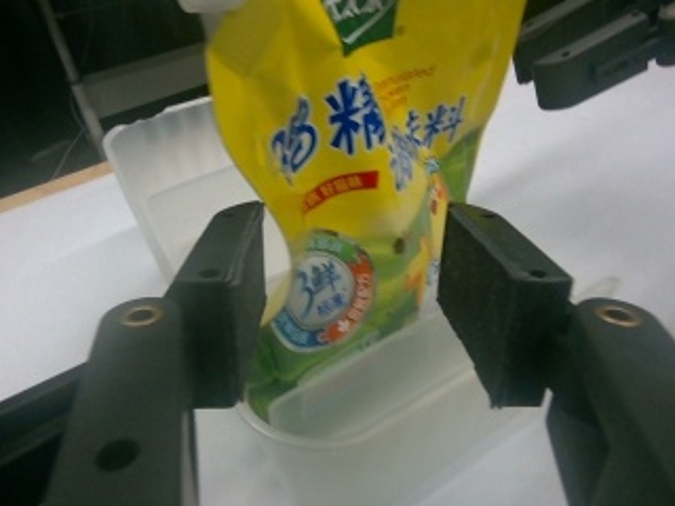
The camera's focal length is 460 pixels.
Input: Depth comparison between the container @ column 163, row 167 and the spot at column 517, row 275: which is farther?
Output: the container @ column 163, row 167
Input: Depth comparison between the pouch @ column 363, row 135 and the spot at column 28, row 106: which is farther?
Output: the spot at column 28, row 106
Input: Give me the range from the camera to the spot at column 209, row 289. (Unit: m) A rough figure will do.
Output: 0.08 m
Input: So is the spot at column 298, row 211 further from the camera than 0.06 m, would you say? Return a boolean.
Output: true
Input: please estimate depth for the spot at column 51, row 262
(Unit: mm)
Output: 317 mm
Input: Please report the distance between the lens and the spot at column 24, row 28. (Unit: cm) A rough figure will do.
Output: 134 cm
